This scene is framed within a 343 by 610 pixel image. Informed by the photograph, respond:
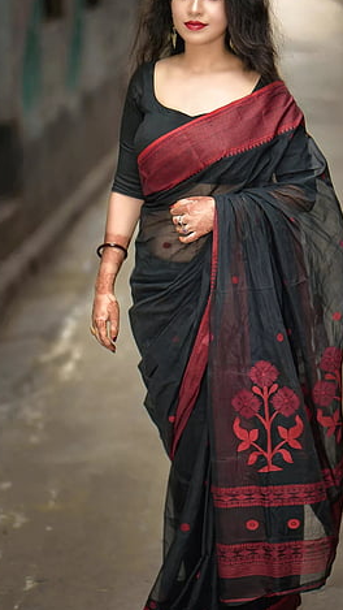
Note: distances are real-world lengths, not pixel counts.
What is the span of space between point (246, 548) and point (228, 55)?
49.7 inches

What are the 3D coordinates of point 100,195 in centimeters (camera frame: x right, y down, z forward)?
(-59, -91, 998)

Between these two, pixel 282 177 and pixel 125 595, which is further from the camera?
pixel 125 595

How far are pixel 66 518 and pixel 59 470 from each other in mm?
419

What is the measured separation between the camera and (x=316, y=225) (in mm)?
3071

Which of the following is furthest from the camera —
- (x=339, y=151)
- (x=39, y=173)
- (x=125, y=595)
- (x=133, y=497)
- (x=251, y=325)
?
(x=339, y=151)

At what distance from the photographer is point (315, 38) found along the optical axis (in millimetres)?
20771

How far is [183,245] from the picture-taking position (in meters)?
3.10

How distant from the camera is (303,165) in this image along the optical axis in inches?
121

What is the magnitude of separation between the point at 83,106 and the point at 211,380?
7054 mm

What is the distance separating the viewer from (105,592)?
372 centimetres

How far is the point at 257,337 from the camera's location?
3.00 m

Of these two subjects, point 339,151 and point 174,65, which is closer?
point 174,65

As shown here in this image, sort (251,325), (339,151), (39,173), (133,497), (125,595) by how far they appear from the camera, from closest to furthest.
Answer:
(251,325)
(125,595)
(133,497)
(39,173)
(339,151)

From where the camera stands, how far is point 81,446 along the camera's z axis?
4.86m

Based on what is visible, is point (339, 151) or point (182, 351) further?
point (339, 151)

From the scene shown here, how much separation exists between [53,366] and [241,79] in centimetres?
302

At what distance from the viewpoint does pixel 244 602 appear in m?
3.16

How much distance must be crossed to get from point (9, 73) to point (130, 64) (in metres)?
3.99

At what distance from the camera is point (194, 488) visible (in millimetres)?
3122

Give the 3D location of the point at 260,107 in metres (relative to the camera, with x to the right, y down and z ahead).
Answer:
(0.22, -0.49, 3.02)

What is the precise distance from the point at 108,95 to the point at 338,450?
8355 millimetres

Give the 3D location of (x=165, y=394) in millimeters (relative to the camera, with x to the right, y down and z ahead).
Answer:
(-15, 234, 3146)
